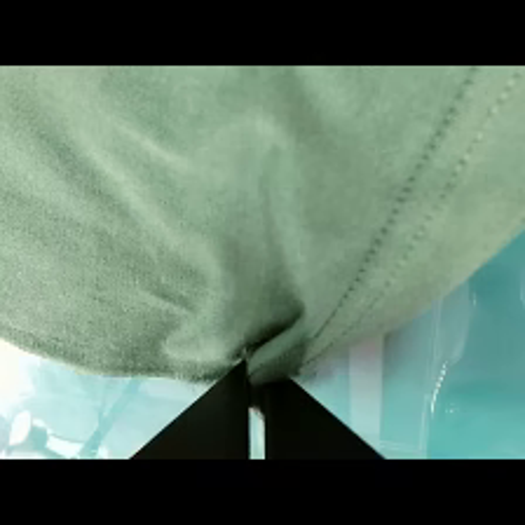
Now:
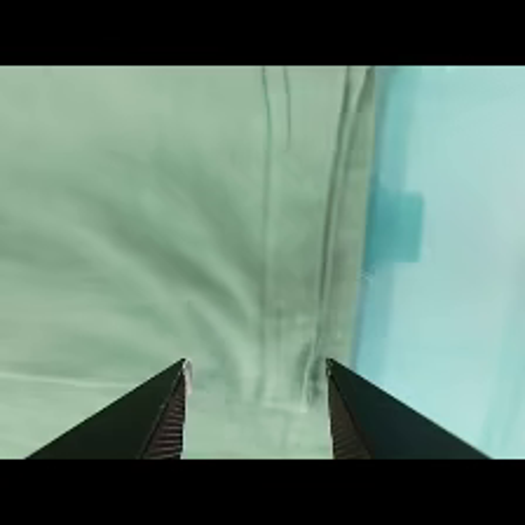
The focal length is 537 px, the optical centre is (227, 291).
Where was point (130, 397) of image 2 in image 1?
on the gripper
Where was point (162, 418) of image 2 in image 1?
on the gripper
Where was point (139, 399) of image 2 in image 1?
on the gripper
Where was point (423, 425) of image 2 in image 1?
on the gripper
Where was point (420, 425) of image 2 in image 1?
on the gripper
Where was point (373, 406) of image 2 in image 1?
on the gripper
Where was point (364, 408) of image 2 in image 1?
on the gripper
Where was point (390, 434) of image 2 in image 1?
on the gripper
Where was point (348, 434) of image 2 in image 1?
on the gripper
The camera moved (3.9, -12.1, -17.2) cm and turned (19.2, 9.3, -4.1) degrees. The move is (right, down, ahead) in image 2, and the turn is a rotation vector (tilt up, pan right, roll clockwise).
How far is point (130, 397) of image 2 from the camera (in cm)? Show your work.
Same point in image 1: it moves with the camera, so can't triangulate
Depth ≈ 13.6 cm
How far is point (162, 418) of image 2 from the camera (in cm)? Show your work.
Same point in image 1: it moves with the camera, so can't triangulate
Depth ≈ 13.6 cm
